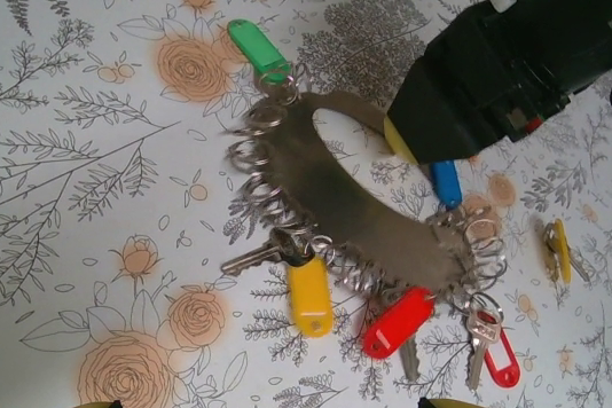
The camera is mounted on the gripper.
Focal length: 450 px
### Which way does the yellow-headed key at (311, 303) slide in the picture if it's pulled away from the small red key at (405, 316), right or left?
left

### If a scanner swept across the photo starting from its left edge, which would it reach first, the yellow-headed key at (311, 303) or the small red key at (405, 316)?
the yellow-headed key

